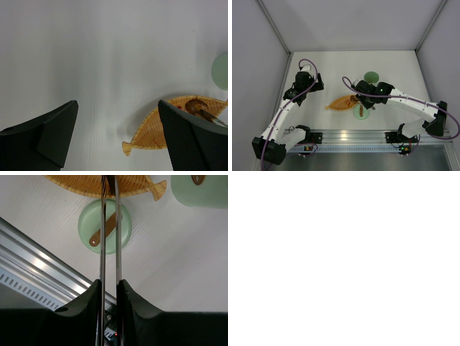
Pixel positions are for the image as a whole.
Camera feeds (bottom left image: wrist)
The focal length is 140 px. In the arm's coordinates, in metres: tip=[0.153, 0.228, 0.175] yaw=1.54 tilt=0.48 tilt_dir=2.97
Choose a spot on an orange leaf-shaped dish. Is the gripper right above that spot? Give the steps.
Orange leaf-shaped dish: pixel (82, 185)
Going straight down, the gripper lands at: (106, 244)
Gap right in the image ≈ -0.039 m
Gap up in the image ≈ 0.103 m
Image right, in the arm's axes = (cos(yaw), sin(yaw)) = (cos(1.54), sin(1.54)) = (0.031, 1.000)
Image up, in the arm's axes = (-sin(yaw), cos(yaw)) = (-1.000, 0.031)
Move = gap right × image right + gap up × image up = -0.039 × (0.031, 1.000) + 0.103 × (-1.000, 0.031) = (-0.104, -0.036) m
Target = tip + move = (0.153, 0.228) + (-0.104, -0.036) = (0.049, 0.192) m
Distance to move = √((-0.104)² + (-0.036)²) = 0.110 m
Lined up (within 0.02 m)? 0.110 ≥ 0.02, so no
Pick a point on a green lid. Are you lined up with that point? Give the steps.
Green lid: pixel (123, 228)
Going straight down, the gripper lands at: (106, 244)
Gap right in the image ≈ 0.033 m
Gap up in the image ≈ 0.031 m
Image right, in the arm's axes = (cos(yaw), sin(yaw)) = (cos(1.54), sin(1.54)) = (0.031, 1.000)
Image up, in the arm's axes = (-sin(yaw), cos(yaw)) = (-1.000, 0.031)
Move = gap right × image right + gap up × image up = 0.033 × (0.031, 1.000) + 0.031 × (-1.000, 0.031) = (-0.030, 0.034) m
Target = tip + move = (0.153, 0.228) + (-0.030, 0.034) = (0.123, 0.262) m
Distance to move = √((-0.030)² + 0.034²) = 0.045 m
Lined up (within 0.02 m)? 0.045 ≥ 0.02, so no
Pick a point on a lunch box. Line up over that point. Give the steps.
Lunch box: pixel (199, 189)
Going straight down, the gripper lands at: (106, 244)
Gap right in the image ≈ 0.130 m
Gap up in the image ≈ 0.097 m
Image right, in the arm's axes = (cos(yaw), sin(yaw)) = (cos(1.54), sin(1.54)) = (0.031, 1.000)
Image up, in the arm's axes = (-sin(yaw), cos(yaw)) = (-1.000, 0.031)
Move = gap right × image right + gap up × image up = 0.130 × (0.031, 1.000) + 0.097 × (-1.000, 0.031) = (-0.093, 0.133) m
Target = tip + move = (0.153, 0.228) + (-0.093, 0.133) = (0.060, 0.361) m
Distance to move = √((-0.093)² + 0.133²) = 0.162 m
Lined up before moving (within 0.02 m)? 0.162 ≥ 0.02, so no
